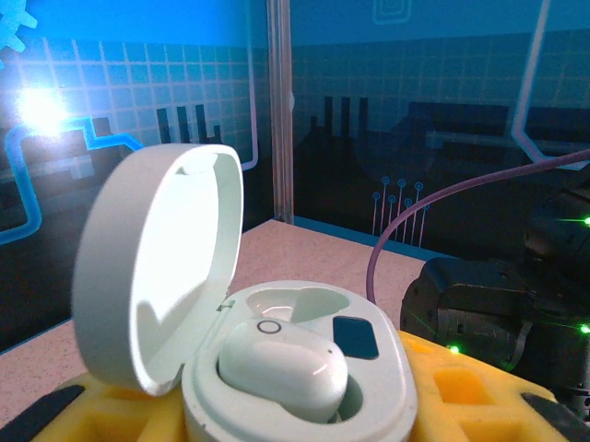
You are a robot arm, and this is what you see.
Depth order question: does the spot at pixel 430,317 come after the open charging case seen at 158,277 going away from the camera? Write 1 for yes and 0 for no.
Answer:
1
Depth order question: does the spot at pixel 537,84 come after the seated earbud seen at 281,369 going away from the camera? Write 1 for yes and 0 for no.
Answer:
1
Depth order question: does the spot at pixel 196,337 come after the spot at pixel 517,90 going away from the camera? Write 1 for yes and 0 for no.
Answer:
0
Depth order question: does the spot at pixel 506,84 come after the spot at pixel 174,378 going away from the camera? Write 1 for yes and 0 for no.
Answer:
1
